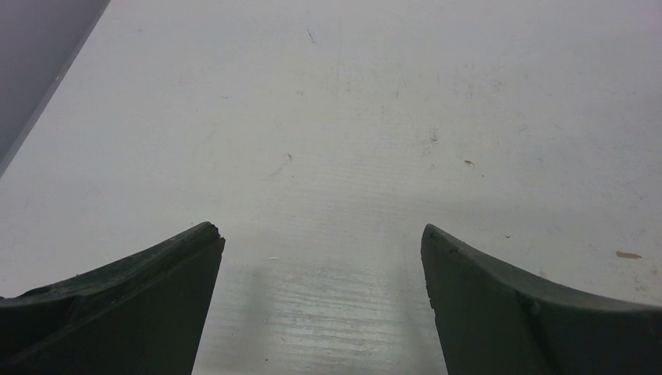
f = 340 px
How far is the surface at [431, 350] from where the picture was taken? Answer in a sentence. The distance between the camera and the surface at [431, 350] comes out to 6.6 inches.
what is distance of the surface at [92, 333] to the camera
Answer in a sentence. From where the picture was taken, the surface at [92, 333] is about 2.6 inches away.
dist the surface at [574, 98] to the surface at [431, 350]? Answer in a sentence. The vector from the surface at [574, 98] to the surface at [431, 350] has a length of 8.0 inches.
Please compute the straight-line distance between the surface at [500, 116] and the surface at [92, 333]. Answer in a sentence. distance from the surface at [500, 116] to the surface at [92, 333] is roughly 9.8 inches
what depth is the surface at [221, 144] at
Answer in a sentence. In camera coordinates, the surface at [221, 144] has a depth of 9.1 inches.
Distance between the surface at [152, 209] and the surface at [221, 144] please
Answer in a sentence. The surface at [221, 144] lies at a distance from the surface at [152, 209] of about 2.4 inches.
